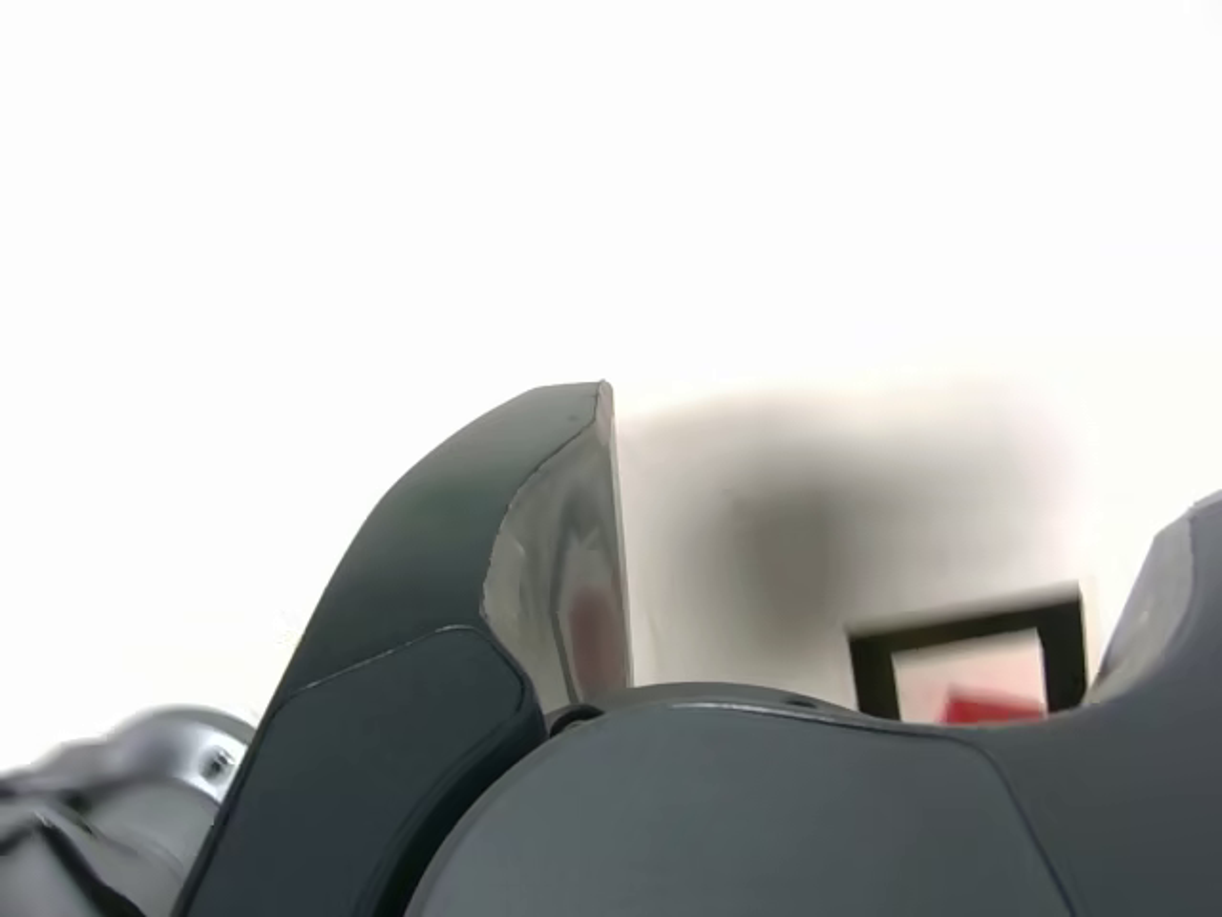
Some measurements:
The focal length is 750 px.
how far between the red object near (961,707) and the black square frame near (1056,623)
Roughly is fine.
2 inches
